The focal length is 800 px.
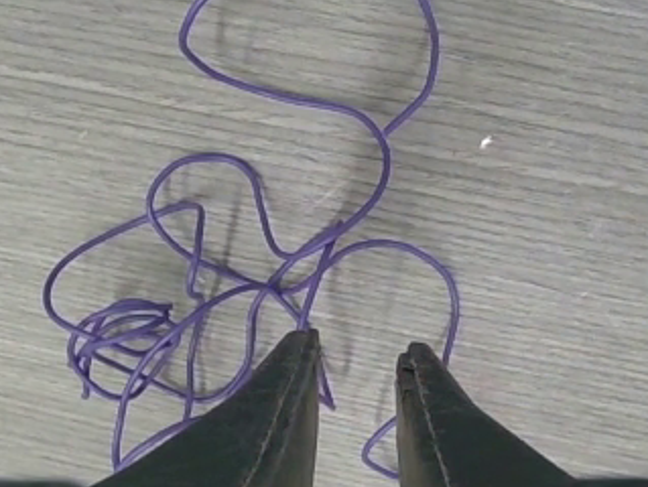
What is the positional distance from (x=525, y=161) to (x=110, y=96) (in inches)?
4.61

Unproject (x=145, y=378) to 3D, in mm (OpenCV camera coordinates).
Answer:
(-55, 42, 248)

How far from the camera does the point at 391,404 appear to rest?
240mm

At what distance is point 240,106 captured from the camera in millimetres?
223

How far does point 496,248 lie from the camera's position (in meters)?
0.223

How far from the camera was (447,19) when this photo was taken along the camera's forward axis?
0.688 ft

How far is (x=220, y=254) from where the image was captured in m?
0.235

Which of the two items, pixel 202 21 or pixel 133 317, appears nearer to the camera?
pixel 202 21

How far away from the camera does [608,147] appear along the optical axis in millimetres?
212

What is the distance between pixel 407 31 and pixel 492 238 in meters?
0.062

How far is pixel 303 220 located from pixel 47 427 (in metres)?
0.109

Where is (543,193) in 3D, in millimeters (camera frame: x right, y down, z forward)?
(61, -14, 217)

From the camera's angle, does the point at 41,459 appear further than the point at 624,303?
Yes

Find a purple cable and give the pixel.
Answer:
[246, 270]

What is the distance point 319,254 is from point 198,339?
4.7cm

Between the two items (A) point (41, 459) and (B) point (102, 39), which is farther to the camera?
(A) point (41, 459)

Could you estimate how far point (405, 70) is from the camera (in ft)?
0.704

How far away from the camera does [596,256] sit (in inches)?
8.65
